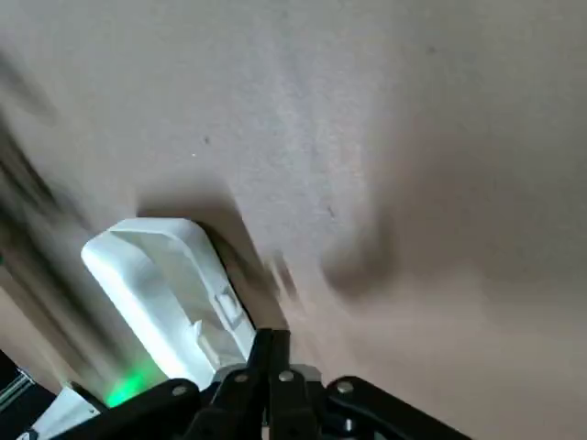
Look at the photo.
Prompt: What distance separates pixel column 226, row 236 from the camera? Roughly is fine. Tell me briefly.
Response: 0.18 meters.

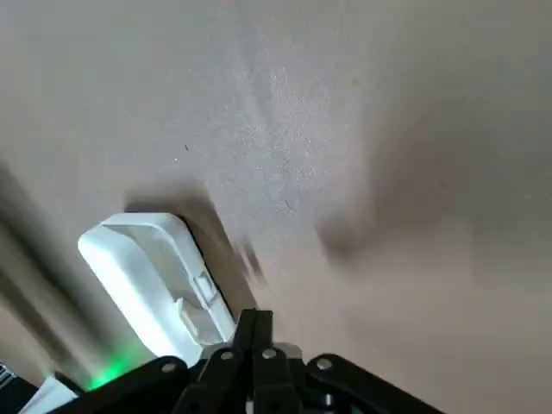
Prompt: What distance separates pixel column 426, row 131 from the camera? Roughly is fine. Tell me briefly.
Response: 0.12 meters.

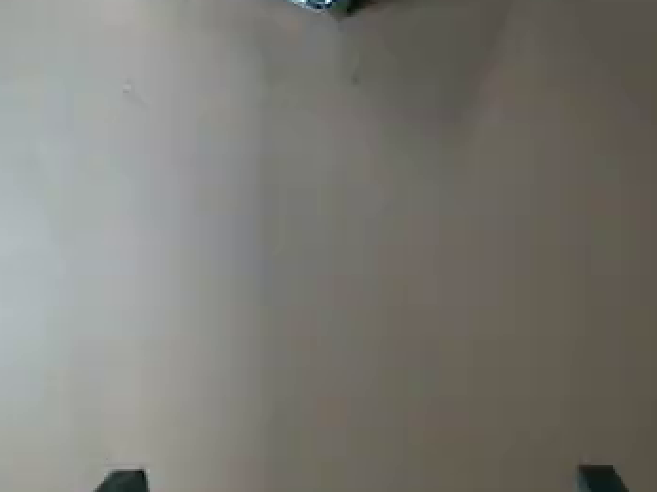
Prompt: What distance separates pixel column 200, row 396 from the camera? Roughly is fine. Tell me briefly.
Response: 0.70 meters.

